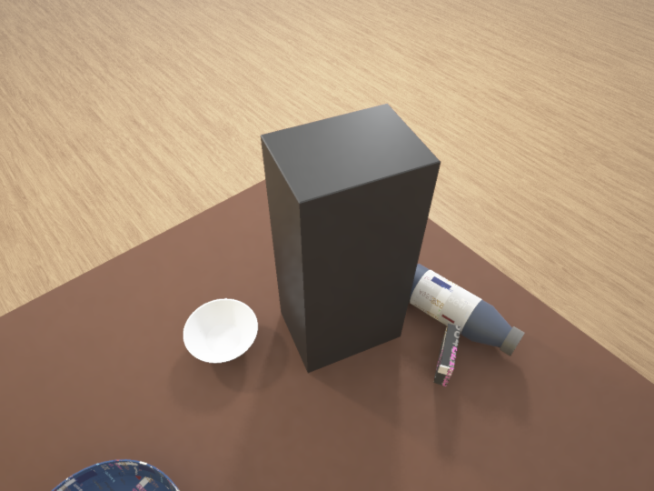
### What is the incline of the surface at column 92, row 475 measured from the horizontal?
84 deg

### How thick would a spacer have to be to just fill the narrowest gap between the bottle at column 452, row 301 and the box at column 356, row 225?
2 centimeters

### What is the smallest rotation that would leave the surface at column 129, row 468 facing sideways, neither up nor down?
7 deg

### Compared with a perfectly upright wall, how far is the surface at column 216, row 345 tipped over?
90 deg

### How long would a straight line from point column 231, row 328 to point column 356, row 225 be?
25 centimeters

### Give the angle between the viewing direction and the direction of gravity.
41 deg

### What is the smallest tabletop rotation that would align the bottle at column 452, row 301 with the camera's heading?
52 deg

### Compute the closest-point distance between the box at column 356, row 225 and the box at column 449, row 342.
5 centimeters

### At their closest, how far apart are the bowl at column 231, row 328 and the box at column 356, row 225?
3 centimeters

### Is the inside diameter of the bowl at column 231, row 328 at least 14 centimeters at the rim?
No

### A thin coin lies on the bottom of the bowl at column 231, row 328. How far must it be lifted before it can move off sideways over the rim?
2 centimeters

